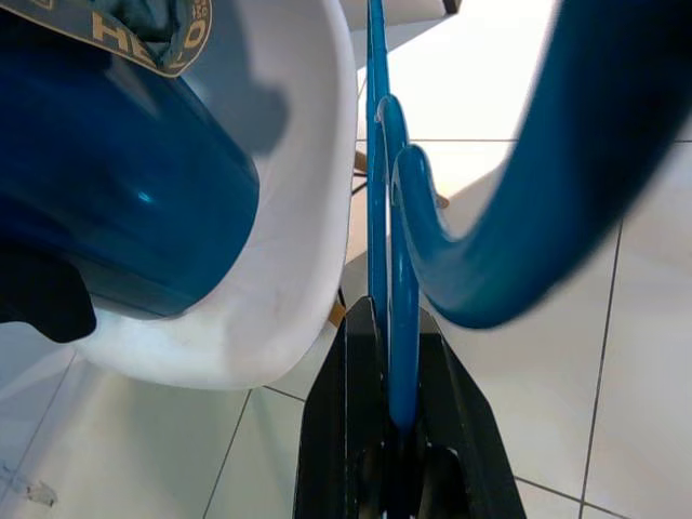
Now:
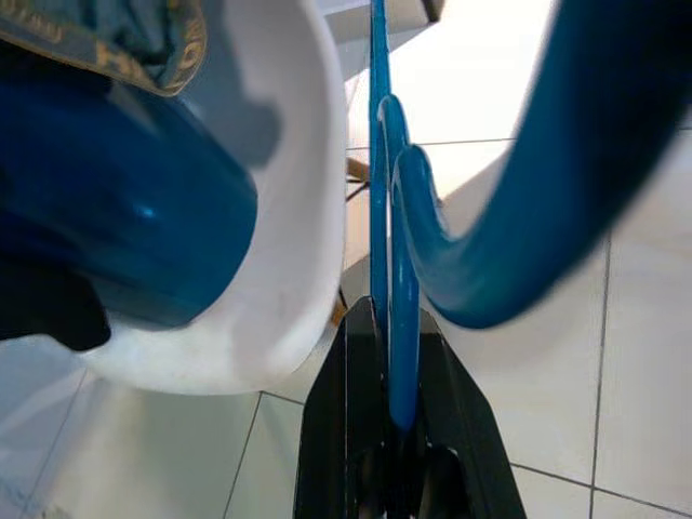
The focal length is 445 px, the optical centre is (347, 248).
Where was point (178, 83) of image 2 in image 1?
[181, 63]
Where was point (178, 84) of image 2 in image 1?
[181, 64]
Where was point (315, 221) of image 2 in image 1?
[318, 216]
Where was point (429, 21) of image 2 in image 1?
[447, 12]
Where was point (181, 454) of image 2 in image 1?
[169, 440]
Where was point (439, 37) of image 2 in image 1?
[454, 30]
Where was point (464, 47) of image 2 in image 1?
[480, 41]
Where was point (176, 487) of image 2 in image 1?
[163, 472]
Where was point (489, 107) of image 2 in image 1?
[502, 105]
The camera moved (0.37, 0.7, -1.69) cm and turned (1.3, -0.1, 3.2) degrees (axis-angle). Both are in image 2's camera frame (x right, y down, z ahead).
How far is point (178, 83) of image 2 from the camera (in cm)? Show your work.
Same point in image 1: (181, 63)
Lens distortion: small
With the camera's turn undone = (181, 63) rotated by (-1.3, 0.1, -3.2) degrees = (174, 84)
Shift in x = 174 - 178 = -4 px, too small to triangulate
Depth ≈ 30.5 cm
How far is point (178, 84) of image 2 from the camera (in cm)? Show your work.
Same point in image 1: (181, 64)
Lens distortion: small
With the camera's turn undone = (181, 64) rotated by (-1.3, 0.1, -3.2) degrees = (174, 85)
Shift in x = 174 - 178 = -4 px, too small to triangulate
Depth ≈ 30.5 cm
